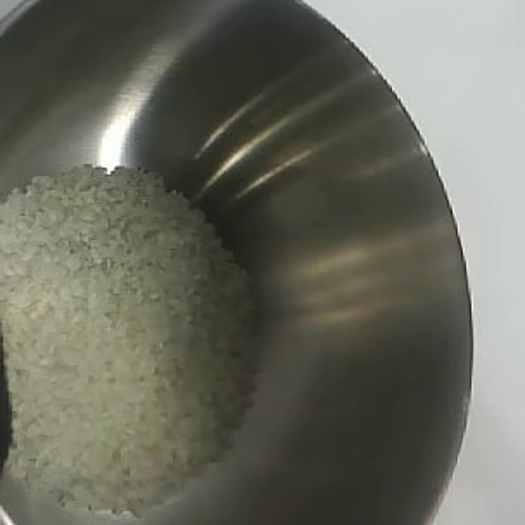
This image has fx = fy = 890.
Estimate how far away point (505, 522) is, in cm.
50.2
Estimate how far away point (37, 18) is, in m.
0.283
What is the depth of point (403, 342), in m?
0.364
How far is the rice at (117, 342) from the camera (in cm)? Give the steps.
Real span ~ 13.4 cm
Endpoints: (62, 173), (168, 498)
Span in pixels = sqrt((168 - 62)**2 + (498 - 173)**2) = 342 px
Distance = focal length * real span / span in pixels = 890 * 13.4 / 342 = 34.9 cm
